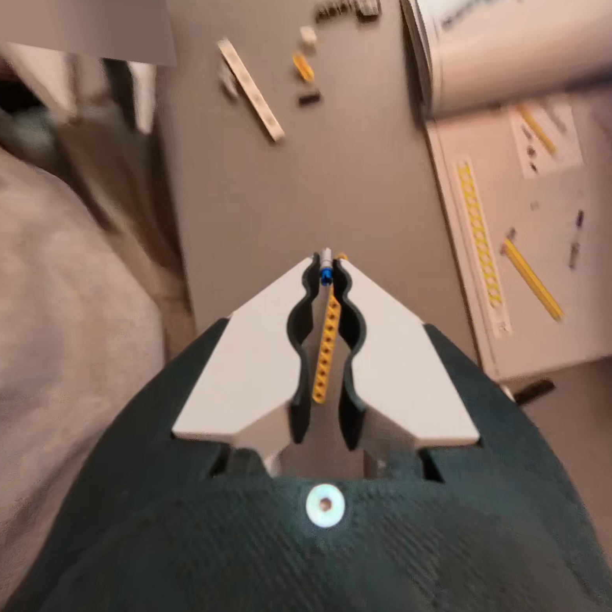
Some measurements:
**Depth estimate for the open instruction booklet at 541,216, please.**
Estimated at 198 mm.

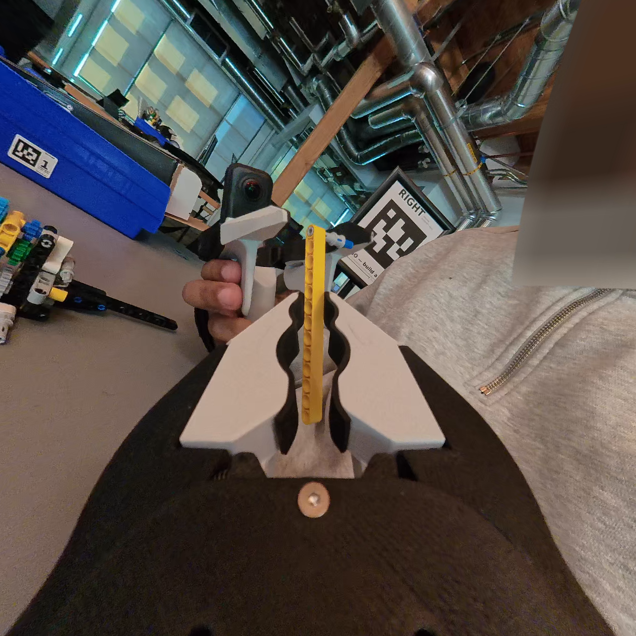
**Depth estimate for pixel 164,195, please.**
Estimated at 399 mm.

